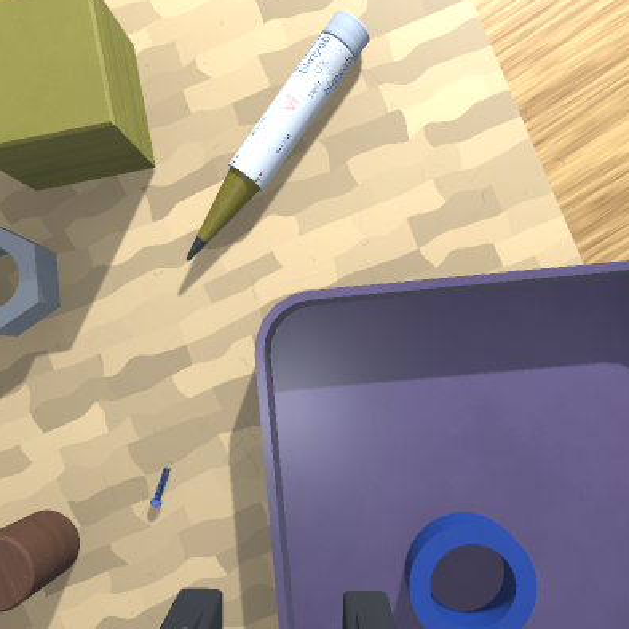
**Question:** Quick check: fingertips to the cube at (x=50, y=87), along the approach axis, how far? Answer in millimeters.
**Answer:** 101 mm

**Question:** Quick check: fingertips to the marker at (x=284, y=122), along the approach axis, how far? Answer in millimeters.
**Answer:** 132 mm

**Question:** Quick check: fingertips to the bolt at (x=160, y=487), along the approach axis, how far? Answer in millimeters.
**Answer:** 139 mm

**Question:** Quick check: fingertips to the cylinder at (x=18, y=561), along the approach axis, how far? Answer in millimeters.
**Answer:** 101 mm

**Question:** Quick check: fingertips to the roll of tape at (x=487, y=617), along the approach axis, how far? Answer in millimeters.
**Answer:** 121 mm

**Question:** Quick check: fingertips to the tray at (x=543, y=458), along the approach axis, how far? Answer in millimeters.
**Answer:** 134 mm

